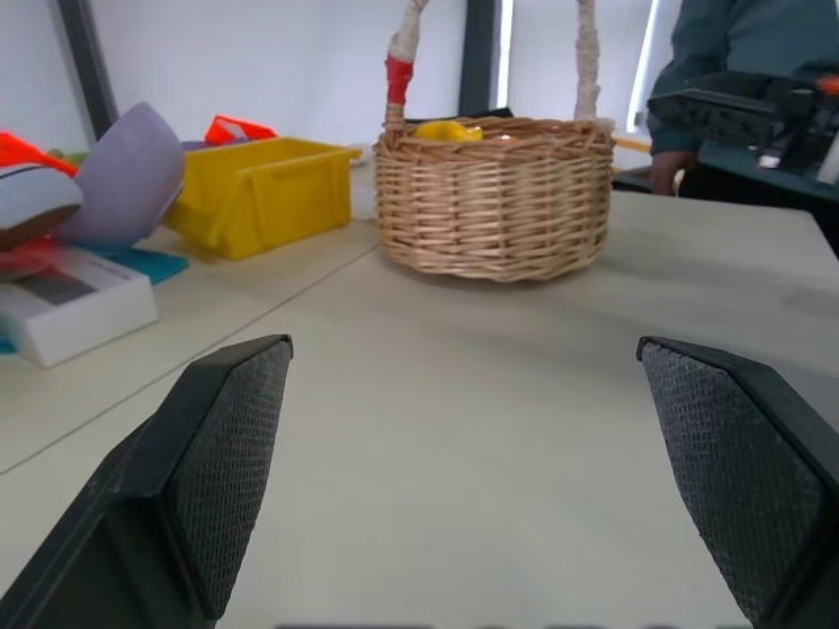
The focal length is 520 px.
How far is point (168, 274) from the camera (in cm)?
42.0
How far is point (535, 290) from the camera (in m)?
0.40
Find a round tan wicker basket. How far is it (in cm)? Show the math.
Position in the image: (494, 198)
Endpoints: (376, 141), (614, 141)
Apparent span = 614 - 376 = 238 px
Real span ≈ 17.7 cm
Distance = focal length · real span / apparent span = 520 · 17.7 / 238 = 38.7 cm
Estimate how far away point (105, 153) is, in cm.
36.7
